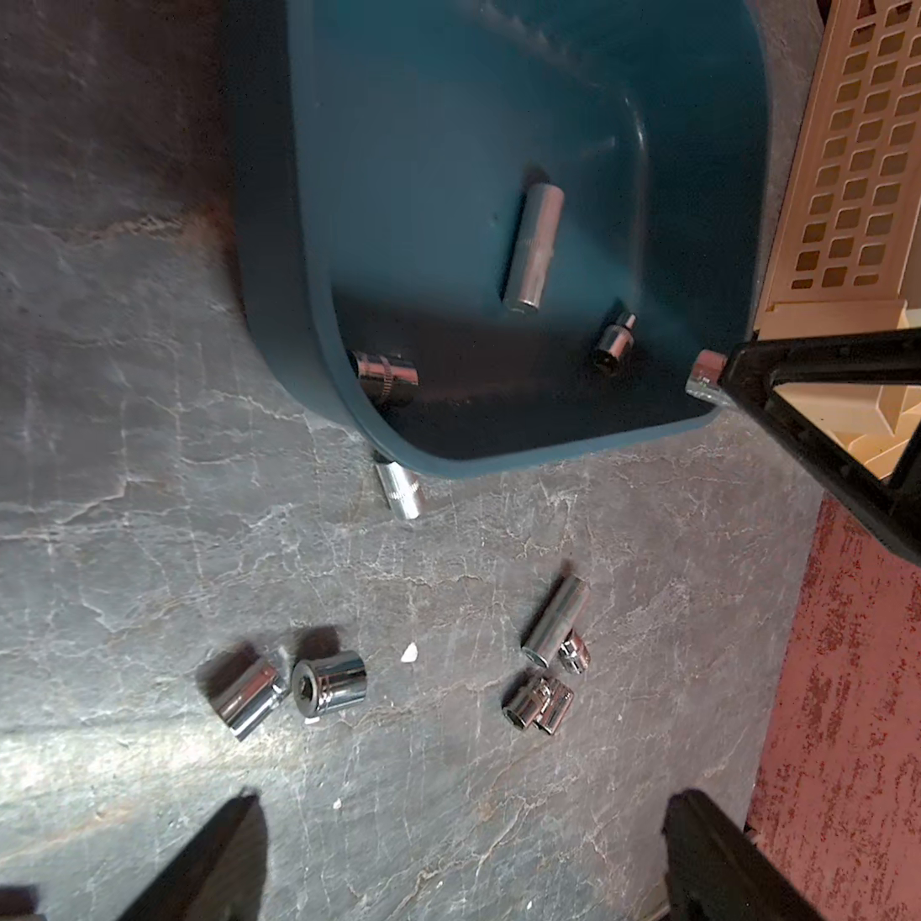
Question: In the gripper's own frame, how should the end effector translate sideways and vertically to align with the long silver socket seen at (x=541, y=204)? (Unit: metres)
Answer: right: 0.033 m; up: 0.085 m

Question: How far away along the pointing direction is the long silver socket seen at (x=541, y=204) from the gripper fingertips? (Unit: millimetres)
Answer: 203 mm

